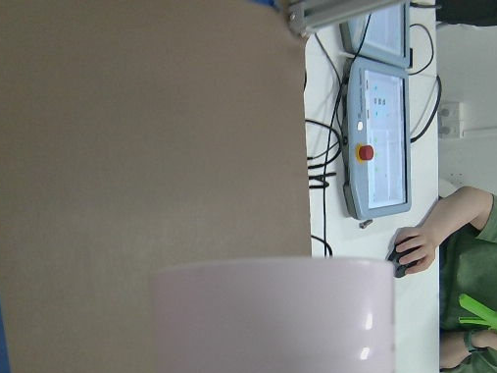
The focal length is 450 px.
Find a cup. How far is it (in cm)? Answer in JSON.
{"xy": [276, 362], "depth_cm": 9.5}
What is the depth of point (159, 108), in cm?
43.3
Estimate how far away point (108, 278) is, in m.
0.405
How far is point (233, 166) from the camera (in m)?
0.506
